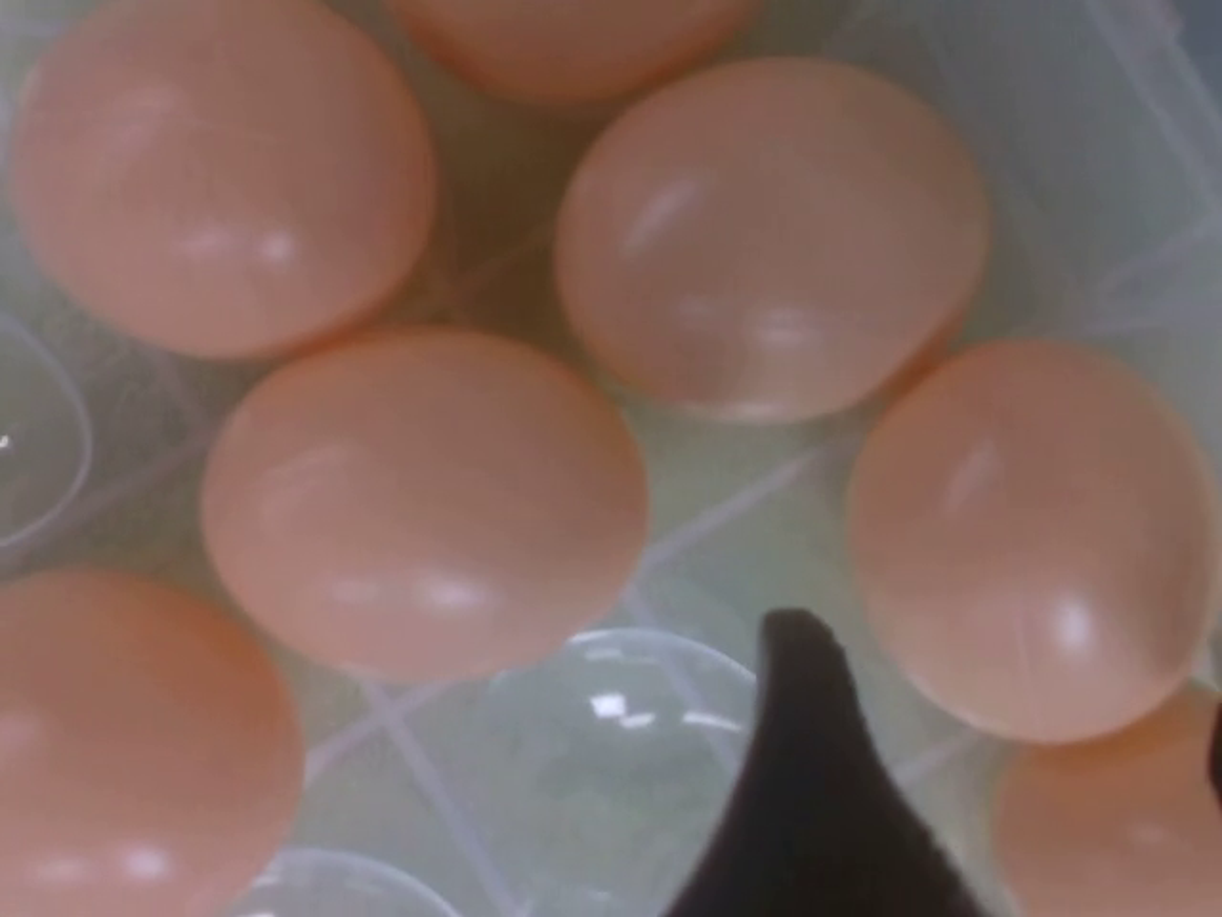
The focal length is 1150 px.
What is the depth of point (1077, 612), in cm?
14.2
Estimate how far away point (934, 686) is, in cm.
15.3
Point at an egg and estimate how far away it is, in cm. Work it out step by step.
Position in the image: (1032, 537)
Edge pixels: (1034, 341), (1034, 742)
Size in pixels = 742 - 341 = 401 px
True size: about 5.3 cm
Distance from the camera = focal length * true size / size in pixels = 1150 * 5.3 / 401 = 15.2 cm
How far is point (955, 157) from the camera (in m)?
0.147
